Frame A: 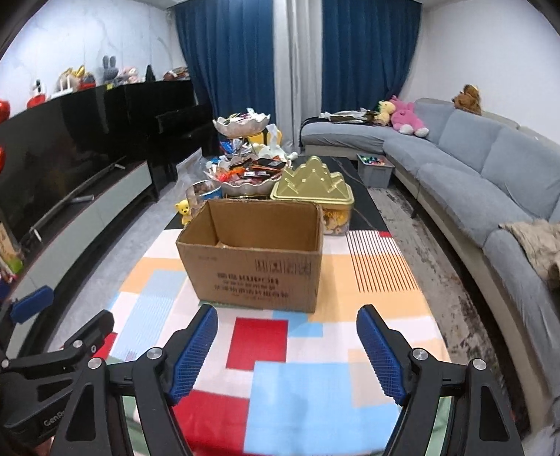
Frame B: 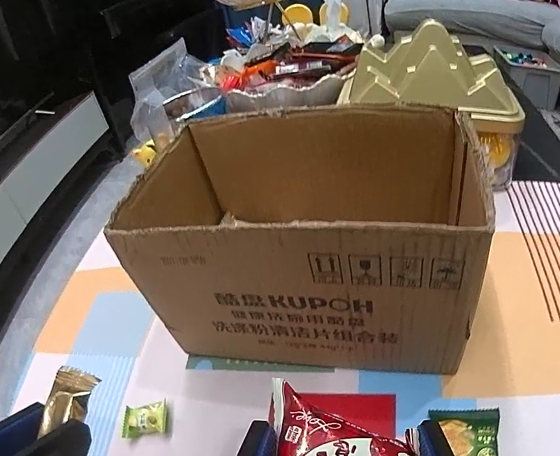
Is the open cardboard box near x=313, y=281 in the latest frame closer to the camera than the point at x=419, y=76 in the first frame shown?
yes
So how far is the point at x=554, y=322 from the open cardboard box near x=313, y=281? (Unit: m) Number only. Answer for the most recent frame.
0.23
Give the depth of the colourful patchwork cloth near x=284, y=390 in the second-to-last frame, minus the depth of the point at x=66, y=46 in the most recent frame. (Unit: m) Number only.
-1.23
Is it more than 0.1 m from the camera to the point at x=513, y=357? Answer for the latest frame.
yes
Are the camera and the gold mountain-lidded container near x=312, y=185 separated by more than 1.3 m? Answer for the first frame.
no
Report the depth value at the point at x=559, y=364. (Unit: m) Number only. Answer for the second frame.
0.24
